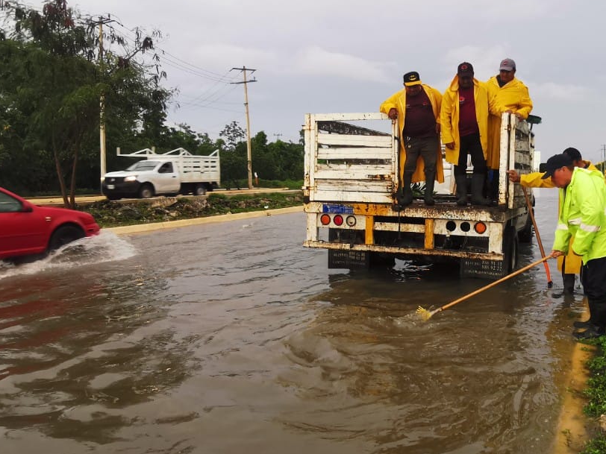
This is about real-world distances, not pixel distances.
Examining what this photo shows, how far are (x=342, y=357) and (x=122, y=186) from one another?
17.7 m

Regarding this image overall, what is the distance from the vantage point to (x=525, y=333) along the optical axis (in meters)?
4.72

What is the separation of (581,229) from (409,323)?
172cm

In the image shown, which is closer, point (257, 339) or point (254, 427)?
point (254, 427)

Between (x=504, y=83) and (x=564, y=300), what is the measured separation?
8.72ft

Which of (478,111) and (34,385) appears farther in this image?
(478,111)

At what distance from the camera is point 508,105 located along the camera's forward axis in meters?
6.30

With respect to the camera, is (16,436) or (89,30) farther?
(89,30)

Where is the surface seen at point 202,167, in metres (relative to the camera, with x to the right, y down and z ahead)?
(-4.07, -2.52, 24.61)

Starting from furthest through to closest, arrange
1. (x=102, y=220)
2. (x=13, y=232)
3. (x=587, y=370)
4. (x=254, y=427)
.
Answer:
(x=102, y=220) → (x=13, y=232) → (x=587, y=370) → (x=254, y=427)

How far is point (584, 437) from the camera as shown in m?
2.79

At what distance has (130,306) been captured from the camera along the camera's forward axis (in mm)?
6111

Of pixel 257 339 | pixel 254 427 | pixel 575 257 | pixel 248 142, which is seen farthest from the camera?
pixel 248 142

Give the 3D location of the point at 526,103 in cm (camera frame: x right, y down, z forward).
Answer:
(265, -146, 634)

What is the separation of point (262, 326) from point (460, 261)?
8.51 ft

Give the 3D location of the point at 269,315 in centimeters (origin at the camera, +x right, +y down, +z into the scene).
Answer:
(-29, 86, 555)

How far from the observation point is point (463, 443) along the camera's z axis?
2.86 meters

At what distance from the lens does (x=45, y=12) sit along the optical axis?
15457 millimetres

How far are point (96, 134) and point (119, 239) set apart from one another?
7716 millimetres

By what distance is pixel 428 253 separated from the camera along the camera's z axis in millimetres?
6356

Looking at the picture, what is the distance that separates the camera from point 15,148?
28.2 metres

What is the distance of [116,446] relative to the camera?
3020 millimetres

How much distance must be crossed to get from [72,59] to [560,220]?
13999mm
